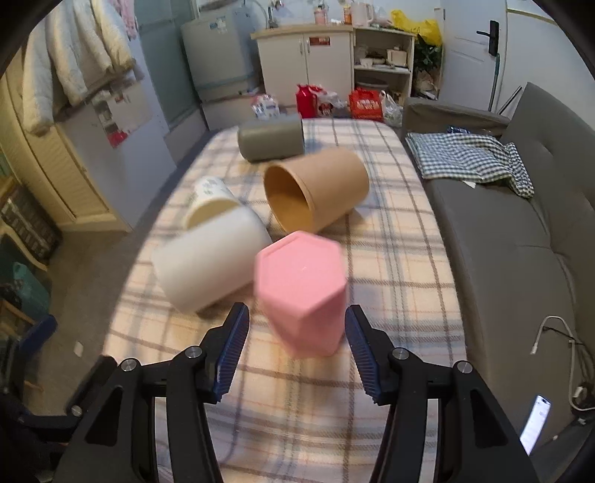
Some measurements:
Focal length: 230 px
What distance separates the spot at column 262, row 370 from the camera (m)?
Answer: 0.177m
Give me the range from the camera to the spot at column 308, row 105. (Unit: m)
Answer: 1.347m
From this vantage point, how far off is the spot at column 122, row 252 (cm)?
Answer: 99.3cm
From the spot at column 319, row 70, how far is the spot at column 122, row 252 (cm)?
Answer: 184.3cm
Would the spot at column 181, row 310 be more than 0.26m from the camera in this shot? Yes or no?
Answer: no
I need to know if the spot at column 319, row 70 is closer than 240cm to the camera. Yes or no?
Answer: yes
